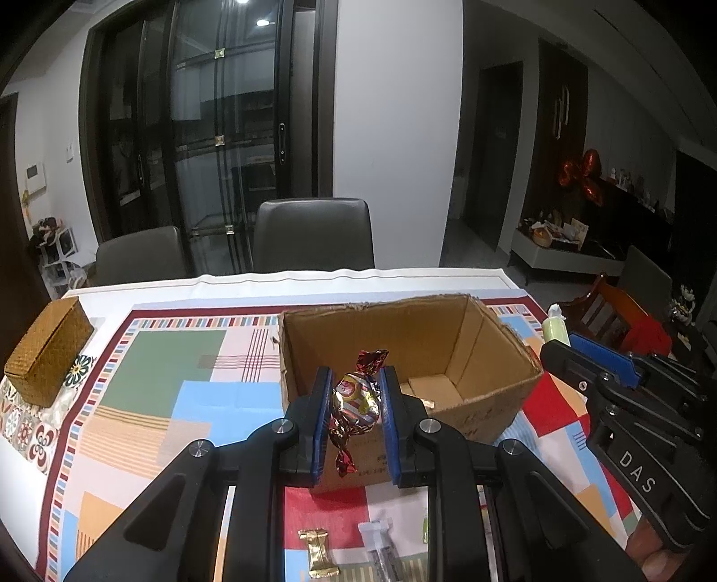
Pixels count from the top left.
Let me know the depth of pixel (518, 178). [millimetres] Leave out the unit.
2079
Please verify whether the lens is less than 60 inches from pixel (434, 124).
Yes.
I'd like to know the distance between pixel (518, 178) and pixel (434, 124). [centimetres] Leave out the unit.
158.7
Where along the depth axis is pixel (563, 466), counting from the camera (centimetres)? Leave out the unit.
25.3
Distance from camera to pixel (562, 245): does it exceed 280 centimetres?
No.
